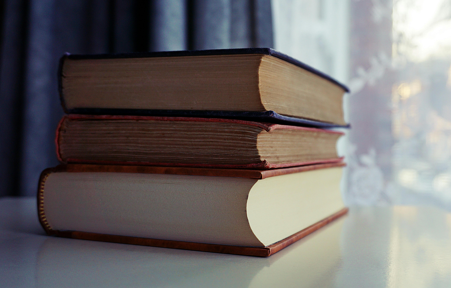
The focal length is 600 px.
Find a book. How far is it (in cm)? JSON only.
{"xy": [190, 205], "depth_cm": 37.5}
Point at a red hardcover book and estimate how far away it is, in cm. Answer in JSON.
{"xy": [190, 141], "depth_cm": 38.2}
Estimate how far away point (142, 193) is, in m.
0.39
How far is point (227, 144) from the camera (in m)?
0.37
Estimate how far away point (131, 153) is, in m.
0.40
